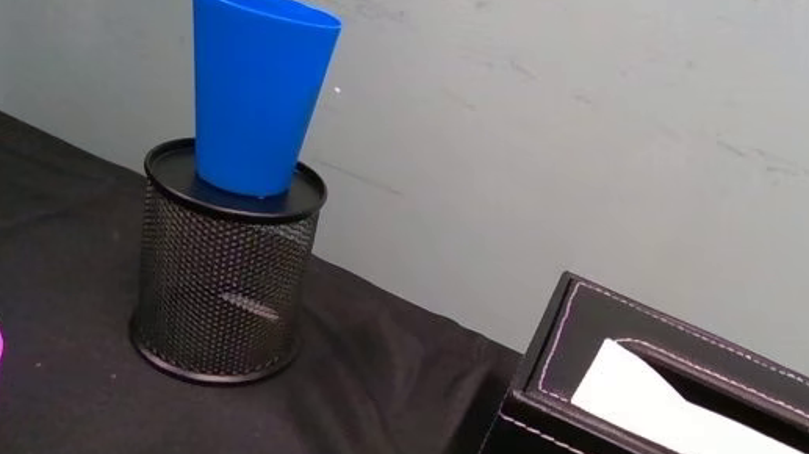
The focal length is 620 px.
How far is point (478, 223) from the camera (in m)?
0.723
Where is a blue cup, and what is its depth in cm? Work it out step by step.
Pixel: (262, 43)
Endpoints: (195, 74), (311, 111)
Size in the image = sqrt((311 - 195)**2 + (111 - 74)**2) = 122 px
Actual size ~ 5.0 cm
Distance from the camera = focal length * actual size / size in the image = 620 * 5.0 / 122 = 25.4 cm
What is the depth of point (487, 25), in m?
0.635
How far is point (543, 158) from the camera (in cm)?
67.1
